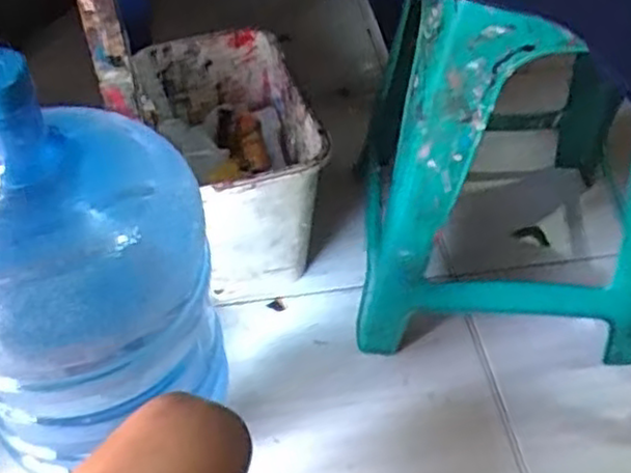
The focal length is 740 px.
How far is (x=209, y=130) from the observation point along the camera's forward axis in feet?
3.283

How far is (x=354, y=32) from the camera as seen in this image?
1.424 meters

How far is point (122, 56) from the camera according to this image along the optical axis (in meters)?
0.670

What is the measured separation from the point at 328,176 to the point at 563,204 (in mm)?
344

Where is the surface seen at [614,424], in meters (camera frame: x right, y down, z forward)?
(0.347, 0.219, 0.880)

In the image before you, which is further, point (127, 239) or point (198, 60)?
point (198, 60)

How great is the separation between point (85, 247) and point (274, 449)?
0.376 m

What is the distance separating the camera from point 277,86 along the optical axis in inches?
39.20

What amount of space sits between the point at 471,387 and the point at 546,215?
32.9cm

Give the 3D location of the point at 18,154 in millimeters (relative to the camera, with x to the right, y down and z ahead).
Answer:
(-223, -62, 545)

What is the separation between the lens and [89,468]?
0.549m

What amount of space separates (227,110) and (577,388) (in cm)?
57.3

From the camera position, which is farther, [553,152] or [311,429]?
[553,152]

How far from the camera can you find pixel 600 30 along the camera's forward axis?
612 millimetres

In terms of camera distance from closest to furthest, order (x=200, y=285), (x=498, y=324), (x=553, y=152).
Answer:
(x=200, y=285) → (x=498, y=324) → (x=553, y=152)

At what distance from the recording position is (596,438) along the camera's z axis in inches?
34.18

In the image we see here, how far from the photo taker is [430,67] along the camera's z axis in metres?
0.688

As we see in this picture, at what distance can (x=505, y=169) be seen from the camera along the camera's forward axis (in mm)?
1157

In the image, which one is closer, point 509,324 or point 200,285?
point 200,285

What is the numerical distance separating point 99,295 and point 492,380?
0.512 meters

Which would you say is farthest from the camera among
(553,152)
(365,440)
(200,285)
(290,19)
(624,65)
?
(290,19)

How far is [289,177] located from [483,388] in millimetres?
342

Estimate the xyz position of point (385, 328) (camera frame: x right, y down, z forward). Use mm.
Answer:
(85, 112, 907)
